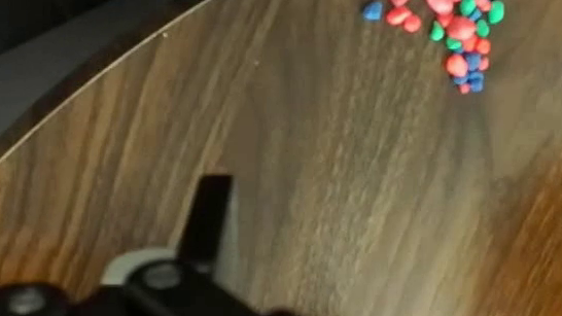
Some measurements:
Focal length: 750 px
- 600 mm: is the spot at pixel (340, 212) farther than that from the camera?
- nope
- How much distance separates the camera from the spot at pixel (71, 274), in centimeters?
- About 26.4 cm.
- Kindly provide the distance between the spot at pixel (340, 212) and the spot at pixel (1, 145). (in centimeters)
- They're about 12.3 cm apart.
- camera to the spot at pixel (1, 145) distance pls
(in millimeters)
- The depth is 248 mm.
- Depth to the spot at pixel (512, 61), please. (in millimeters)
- Maybe 285 mm.
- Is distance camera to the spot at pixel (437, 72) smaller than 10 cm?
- nope
